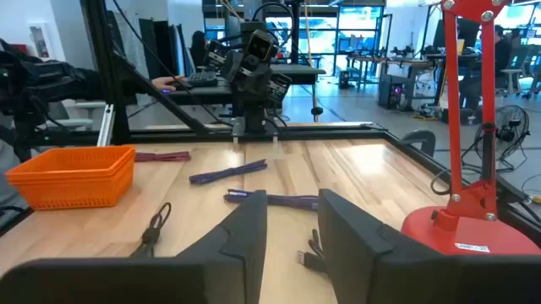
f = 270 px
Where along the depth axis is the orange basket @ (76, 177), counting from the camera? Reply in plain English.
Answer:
The camera sees the orange basket at a depth of 41.1cm.
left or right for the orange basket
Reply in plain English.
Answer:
Horizontally, the orange basket is offset from the gripper to the left.
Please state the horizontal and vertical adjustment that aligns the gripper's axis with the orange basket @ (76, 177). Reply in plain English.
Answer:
The sideways and vertical offset from the gripper's axis to the orange basket @ (76, 177) is 30.0cm to the left and 12.2cm down.
